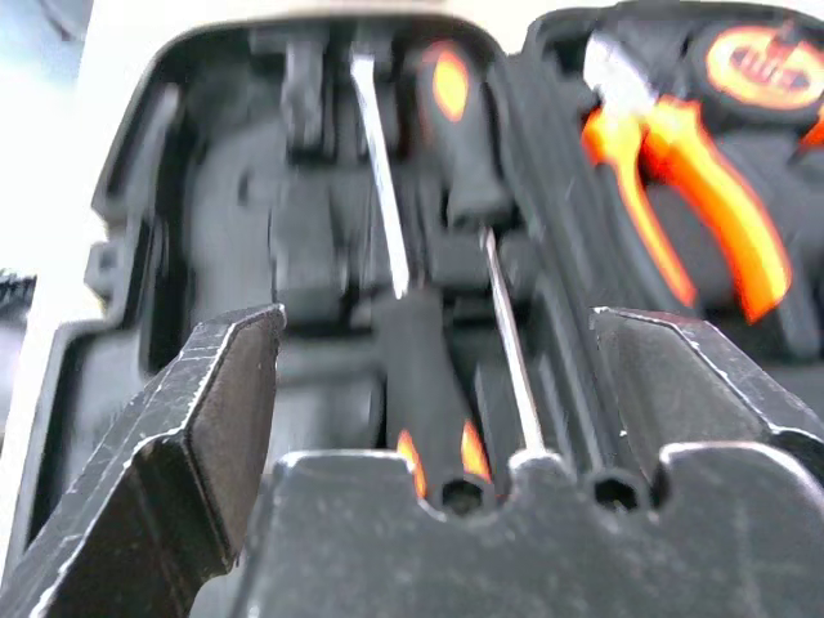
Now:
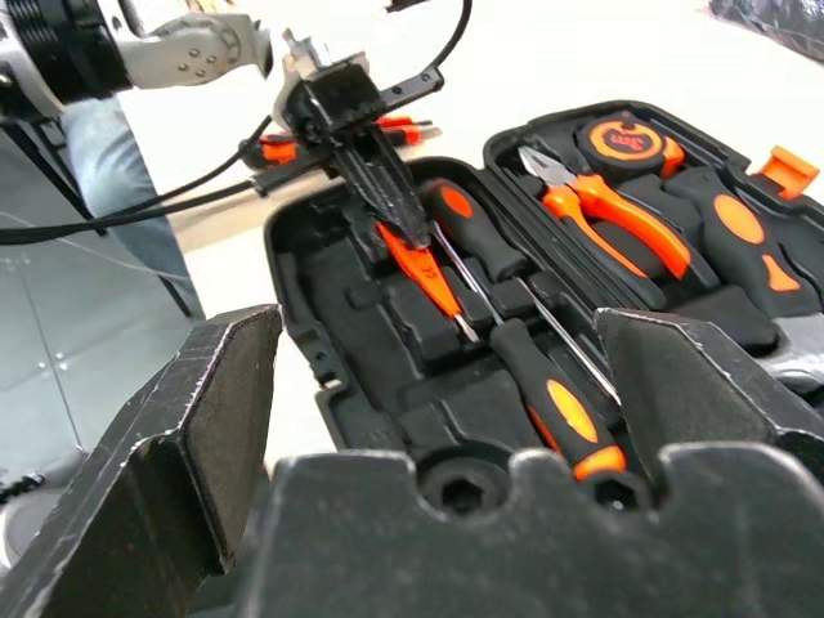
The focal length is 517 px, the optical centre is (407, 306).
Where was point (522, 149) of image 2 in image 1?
[593, 38]
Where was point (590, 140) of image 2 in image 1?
[707, 55]
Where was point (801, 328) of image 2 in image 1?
out of view
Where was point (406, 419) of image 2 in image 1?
hidden
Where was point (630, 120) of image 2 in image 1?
[789, 40]
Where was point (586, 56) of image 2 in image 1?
out of view
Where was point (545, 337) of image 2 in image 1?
[480, 344]
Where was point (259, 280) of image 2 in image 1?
hidden
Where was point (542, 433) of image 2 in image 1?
hidden
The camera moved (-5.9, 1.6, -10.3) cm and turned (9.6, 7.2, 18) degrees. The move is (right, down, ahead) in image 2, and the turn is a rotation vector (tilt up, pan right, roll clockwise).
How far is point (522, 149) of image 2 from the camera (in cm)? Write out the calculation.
Match in image 1: (593, 38)
Lens distortion: small
Corrected for the turn = (593, 38) rotated by (-9.6, -7.2, -18) degrees = (444, 115)
Parallax in x = 444 - 522 = -78 px
Pixels from centre = 444 - 407 = 37 px
Depth = (focal length * move right - pixels from centre * move ahead) / parallax = (517 * (-5.9) - 37 * (-10.3)) / (-78) = (-3050.3 - (-381.1)) / (-78) = -2669.2 / (-78) = 34.2 cm
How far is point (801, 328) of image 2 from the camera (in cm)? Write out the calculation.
Match in image 1: out of view, so can't triangulate
Depth ≈ 23.9 cm
